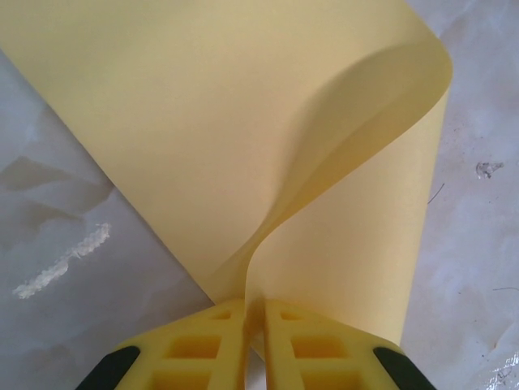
In the approach direction, what's the distance between the fingertips and the yellow paper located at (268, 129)? Round it.
Approximately 2 cm.
Say the move that gets the fingers lined up with the yellow paper. Round it.
0 cm right and 5 cm up.
